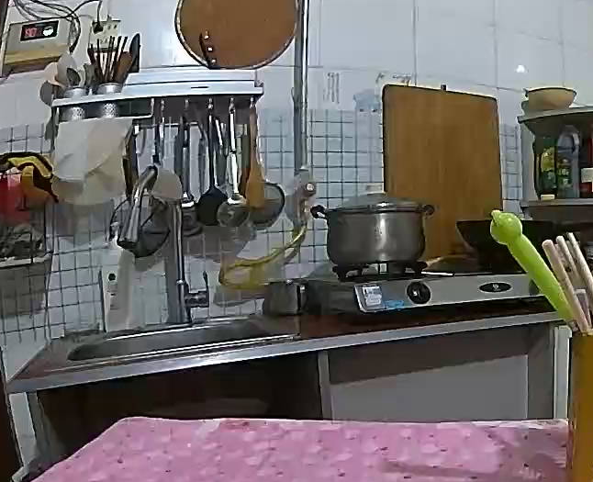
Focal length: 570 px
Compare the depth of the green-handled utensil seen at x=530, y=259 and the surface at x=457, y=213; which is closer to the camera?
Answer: green-handled utensil seen at x=530, y=259
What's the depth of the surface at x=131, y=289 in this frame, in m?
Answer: 1.51
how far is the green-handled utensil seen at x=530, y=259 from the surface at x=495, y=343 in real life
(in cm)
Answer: 104
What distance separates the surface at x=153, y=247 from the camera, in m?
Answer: 1.54
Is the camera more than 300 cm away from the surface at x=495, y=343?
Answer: No.
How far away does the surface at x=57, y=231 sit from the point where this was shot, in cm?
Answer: 151
